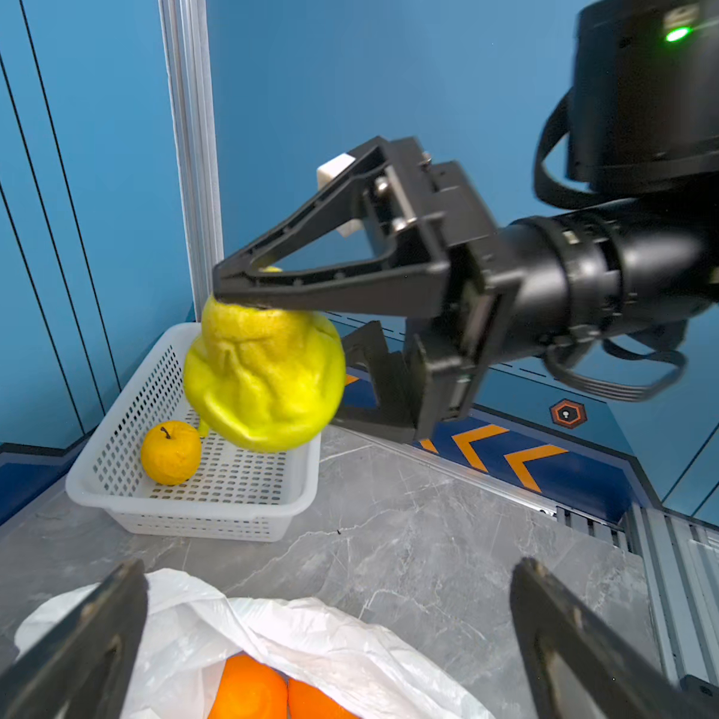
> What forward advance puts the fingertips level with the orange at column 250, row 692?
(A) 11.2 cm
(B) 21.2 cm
(A)
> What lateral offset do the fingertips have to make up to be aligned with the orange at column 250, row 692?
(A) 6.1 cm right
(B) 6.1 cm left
(B)
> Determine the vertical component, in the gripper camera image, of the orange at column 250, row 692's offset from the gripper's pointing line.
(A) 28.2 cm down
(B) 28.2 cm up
(A)
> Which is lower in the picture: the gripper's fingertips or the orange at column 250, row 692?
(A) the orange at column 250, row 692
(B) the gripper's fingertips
(A)
